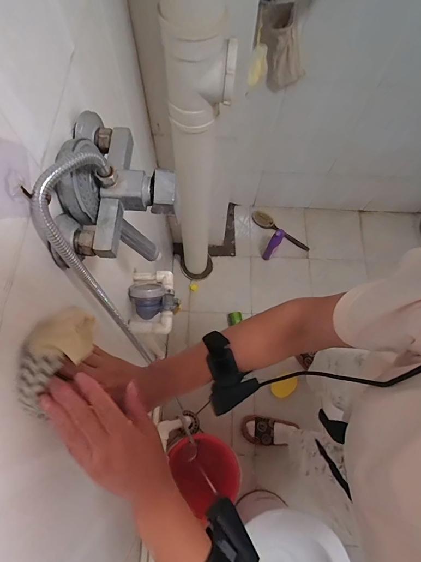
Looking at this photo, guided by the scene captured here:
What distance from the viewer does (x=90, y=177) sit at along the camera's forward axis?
34.6 cm

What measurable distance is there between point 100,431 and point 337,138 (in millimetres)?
1523

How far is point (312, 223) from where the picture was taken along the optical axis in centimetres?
180.4

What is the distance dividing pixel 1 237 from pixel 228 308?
1.304m

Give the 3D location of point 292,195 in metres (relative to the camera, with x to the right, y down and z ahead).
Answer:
(0.465, -0.483, 1.749)

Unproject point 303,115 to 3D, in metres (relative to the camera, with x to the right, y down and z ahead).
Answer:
(0.392, -0.697, 1.302)

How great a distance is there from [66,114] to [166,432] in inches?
40.99

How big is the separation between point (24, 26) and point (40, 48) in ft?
0.093

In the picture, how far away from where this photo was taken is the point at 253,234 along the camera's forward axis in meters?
1.789

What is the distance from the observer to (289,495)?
122.2 centimetres

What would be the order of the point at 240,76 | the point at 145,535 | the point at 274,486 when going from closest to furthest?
the point at 145,535 < the point at 240,76 < the point at 274,486

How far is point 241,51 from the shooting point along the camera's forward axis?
78.7cm

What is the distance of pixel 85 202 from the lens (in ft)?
1.133

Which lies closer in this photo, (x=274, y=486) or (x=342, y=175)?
(x=274, y=486)

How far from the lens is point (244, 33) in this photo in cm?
73.2

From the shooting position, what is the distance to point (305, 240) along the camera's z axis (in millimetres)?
1719

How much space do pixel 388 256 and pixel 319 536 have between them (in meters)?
1.360

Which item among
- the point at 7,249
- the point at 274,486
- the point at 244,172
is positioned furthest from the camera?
the point at 244,172

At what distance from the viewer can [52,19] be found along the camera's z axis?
12.62 inches

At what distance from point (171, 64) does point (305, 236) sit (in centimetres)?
130.3

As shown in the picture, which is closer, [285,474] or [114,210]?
[114,210]

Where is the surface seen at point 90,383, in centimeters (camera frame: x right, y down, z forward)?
(-12.2, 10.4, 31.3)

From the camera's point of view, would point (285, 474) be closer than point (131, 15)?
No
